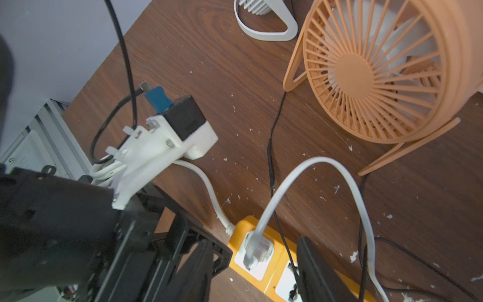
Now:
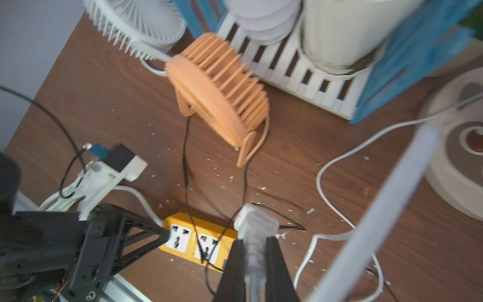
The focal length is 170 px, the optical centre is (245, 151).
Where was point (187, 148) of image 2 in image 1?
[276, 133]
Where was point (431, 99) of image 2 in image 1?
out of view
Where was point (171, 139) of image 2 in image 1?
[256, 118]
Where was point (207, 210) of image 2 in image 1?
[293, 223]
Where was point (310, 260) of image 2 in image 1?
out of view
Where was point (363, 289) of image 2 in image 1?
out of view
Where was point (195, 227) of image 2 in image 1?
[285, 247]
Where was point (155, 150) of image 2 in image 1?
[233, 128]
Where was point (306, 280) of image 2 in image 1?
out of view
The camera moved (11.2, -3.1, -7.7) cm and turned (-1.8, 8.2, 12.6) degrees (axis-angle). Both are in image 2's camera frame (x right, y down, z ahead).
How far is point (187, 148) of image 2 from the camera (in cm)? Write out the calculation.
In image 1: (276, 133)
Lens distortion: small
Corrected for the turn = (276, 133) rotated by (1.8, -8.2, -12.6) degrees = (246, 124)
Parallax in x = 246 − 187 = 59 px
Pixels from centre = 246 − 245 = 1 px
Depth = (focal length × move right − pixels from centre × move ahead) ÷ parallax = (170 × 11.2 − 1 × (-7.7)) ÷ 59 = (1904 − (-7.7)) ÷ 59 = 1911.7 ÷ 59 = 32.4 cm
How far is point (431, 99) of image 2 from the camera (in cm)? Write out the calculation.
In image 1: out of view, so can't triangulate
Estimated depth ≈ 25.8 cm
